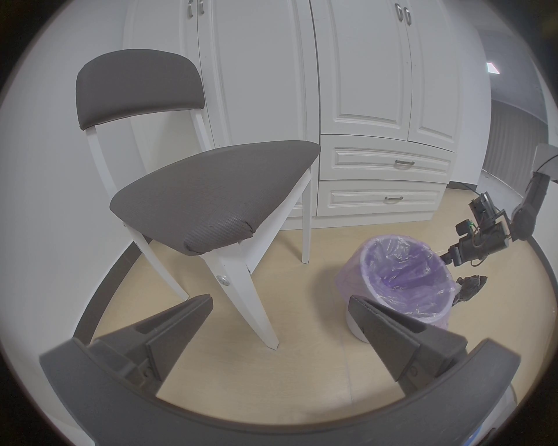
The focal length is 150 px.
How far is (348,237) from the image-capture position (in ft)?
2.265

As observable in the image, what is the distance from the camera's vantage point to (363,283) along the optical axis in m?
0.253

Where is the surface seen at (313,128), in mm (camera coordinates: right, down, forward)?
(127, -346, 481)

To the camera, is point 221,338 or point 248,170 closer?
point 248,170

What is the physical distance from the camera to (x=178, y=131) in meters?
0.461

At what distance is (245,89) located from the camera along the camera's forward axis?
1.315 feet

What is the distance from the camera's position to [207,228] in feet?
0.296

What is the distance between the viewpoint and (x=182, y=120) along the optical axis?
1.429 feet

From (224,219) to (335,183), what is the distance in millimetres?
607

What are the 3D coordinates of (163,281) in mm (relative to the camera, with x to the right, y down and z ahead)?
(-507, 255, 540)

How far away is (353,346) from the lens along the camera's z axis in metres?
0.324

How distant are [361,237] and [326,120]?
0.544 metres

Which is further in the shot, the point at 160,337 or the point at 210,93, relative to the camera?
the point at 210,93

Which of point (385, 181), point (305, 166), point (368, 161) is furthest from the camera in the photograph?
point (385, 181)

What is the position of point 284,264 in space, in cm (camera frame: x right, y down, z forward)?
(2.3, 16.6, 59.6)

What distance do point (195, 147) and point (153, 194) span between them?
453 millimetres

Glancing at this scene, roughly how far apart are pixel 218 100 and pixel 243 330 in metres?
0.767

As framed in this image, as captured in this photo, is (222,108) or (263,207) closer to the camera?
(263,207)

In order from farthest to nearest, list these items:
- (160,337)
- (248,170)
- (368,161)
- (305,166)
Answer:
1. (368,161)
2. (305,166)
3. (248,170)
4. (160,337)

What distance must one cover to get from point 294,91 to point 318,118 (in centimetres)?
12.7

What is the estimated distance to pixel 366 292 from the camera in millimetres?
244

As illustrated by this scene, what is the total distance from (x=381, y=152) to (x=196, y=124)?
2.324 ft

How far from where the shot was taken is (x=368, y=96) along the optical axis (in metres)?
0.393
